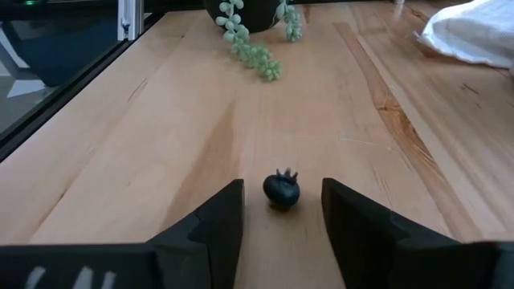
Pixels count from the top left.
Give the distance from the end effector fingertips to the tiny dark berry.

0.6 cm.

